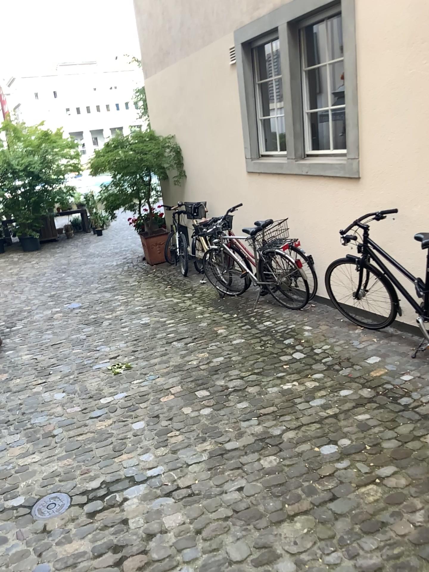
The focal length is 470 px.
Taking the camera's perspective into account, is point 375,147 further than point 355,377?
Yes

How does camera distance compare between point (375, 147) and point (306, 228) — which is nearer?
point (375, 147)

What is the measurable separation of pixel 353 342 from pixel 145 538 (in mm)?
2445

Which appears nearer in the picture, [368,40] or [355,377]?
[355,377]

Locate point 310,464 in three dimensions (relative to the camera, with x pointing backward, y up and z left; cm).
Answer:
(-243, -94, -50)

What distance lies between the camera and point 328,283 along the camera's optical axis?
477 cm

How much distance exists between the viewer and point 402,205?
3645 millimetres

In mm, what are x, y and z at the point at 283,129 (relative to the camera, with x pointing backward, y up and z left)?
(-4953, 1565, -733)

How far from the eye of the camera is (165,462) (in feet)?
8.59

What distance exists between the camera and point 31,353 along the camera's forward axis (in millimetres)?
4703

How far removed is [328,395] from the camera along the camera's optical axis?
3137mm

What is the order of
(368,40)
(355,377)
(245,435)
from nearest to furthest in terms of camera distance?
1. (245,435)
2. (355,377)
3. (368,40)

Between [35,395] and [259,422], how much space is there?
6.18 feet

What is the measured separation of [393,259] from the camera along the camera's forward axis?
12.5ft

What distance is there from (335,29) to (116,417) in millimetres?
3601

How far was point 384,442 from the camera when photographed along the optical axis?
8.30 feet

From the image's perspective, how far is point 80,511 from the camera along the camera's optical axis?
2.31 metres

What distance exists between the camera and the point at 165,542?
6.73ft

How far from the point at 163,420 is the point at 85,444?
505 millimetres

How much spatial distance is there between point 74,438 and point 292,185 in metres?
3.25

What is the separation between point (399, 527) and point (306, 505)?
0.40 m

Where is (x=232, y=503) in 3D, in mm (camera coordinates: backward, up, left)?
(-2229, -1046, -89)

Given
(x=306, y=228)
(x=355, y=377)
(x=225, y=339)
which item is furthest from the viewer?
(x=306, y=228)
